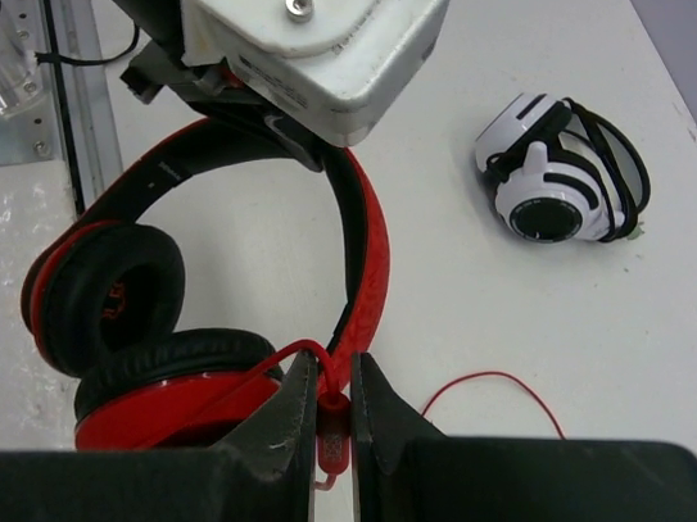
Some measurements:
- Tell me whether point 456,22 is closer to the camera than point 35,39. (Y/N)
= N
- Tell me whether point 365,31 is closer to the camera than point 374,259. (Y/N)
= Y
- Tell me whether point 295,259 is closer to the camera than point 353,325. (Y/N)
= N
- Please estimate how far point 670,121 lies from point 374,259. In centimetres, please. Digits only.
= 62.3
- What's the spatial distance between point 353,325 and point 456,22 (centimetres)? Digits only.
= 54.7
